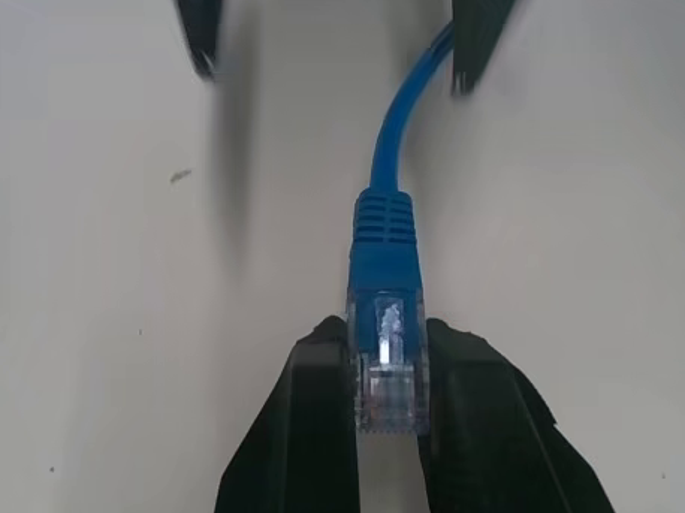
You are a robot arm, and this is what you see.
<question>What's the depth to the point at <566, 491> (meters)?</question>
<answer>0.062 metres</answer>
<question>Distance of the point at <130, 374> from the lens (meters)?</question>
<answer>0.126 metres</answer>
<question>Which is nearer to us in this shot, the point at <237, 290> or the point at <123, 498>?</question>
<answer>the point at <123, 498></answer>
